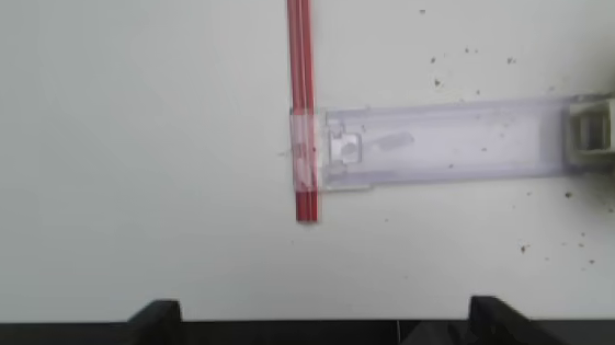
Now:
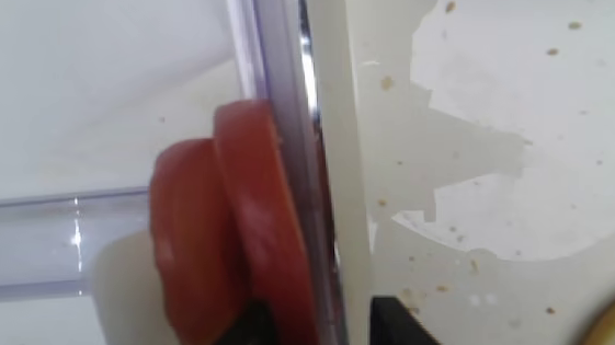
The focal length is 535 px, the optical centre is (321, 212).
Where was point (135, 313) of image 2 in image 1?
out of view
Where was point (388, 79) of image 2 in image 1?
out of view
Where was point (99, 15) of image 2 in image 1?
out of view
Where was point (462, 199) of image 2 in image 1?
out of view
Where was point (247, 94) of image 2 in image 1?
out of view
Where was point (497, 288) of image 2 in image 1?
out of view
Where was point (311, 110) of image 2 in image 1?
out of view
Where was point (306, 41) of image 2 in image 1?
out of view
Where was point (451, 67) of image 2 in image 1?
out of view
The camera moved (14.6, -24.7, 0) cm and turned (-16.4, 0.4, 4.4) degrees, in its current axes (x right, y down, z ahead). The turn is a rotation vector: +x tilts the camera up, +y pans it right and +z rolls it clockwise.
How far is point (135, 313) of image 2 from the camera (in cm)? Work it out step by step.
Match in image 1: out of view, so can't triangulate
Depth by eye ≈ 11.7 cm
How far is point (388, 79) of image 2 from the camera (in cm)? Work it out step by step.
Match in image 1: out of view, so can't triangulate
Depth by eye ≈ 15.1 cm
